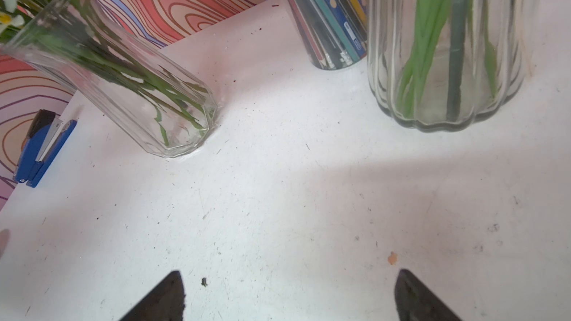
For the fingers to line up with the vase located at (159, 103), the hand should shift 0.152 m to the left.
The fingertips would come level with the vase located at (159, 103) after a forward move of 0.204 m.
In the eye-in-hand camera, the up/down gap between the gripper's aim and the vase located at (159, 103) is 0.003 m up.
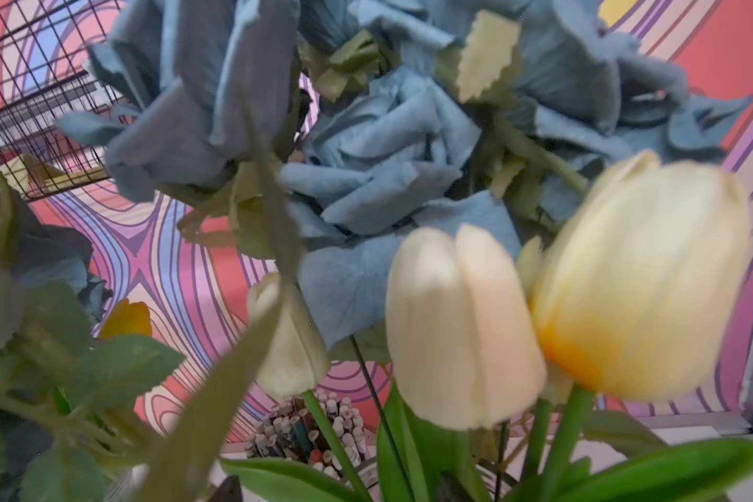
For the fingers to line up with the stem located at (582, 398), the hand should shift 0.056 m to the right.
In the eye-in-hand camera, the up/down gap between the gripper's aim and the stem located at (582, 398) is 0.031 m up.
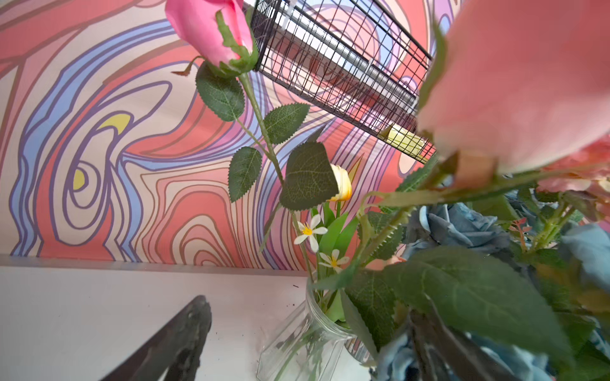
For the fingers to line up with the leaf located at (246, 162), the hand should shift 0.054 m to the left.
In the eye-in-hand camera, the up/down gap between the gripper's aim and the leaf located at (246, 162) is 0.020 m up.
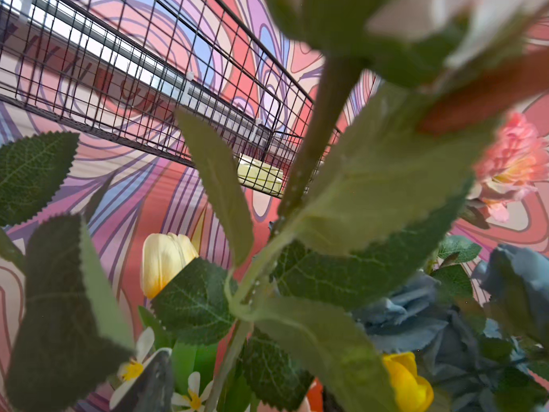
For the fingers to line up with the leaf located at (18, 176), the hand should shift 0.092 m to the left.
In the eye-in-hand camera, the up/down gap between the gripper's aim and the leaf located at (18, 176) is 0.052 m up.
